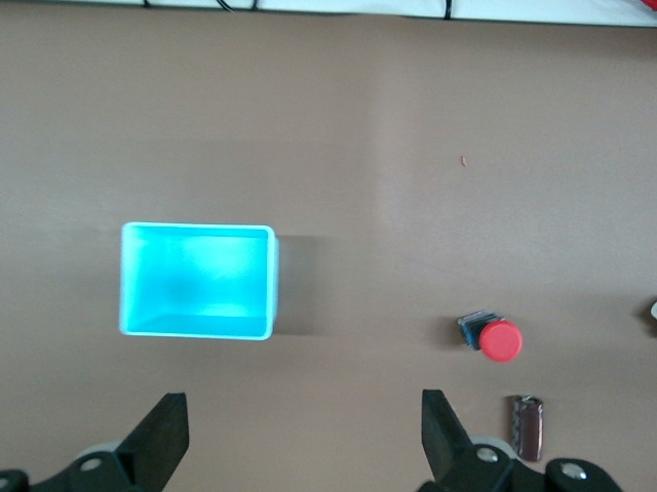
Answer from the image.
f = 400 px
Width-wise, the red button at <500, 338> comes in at 4 centimetres.
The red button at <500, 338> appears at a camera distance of 36 centimetres.
